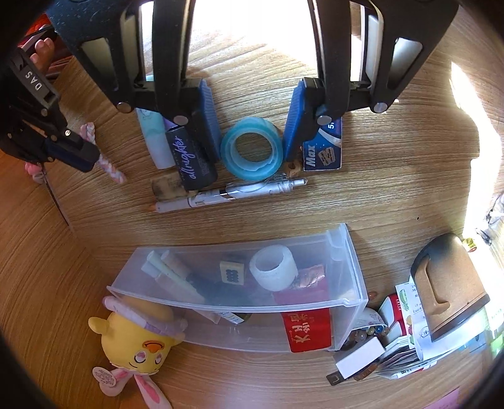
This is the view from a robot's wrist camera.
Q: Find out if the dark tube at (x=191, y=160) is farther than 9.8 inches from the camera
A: No.
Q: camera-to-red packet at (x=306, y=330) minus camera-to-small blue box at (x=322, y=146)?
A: 2.9 inches.
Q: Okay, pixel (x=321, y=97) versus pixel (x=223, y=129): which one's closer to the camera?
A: Pixel (x=321, y=97).
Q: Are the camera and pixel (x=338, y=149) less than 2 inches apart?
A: No.
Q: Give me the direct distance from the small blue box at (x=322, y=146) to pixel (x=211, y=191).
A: 3.5 inches.
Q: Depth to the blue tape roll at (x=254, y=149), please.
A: 5.2 inches.
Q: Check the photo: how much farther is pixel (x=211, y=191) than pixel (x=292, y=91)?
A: 1.7 inches.
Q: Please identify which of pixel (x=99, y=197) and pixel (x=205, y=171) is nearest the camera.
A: Pixel (x=205, y=171).
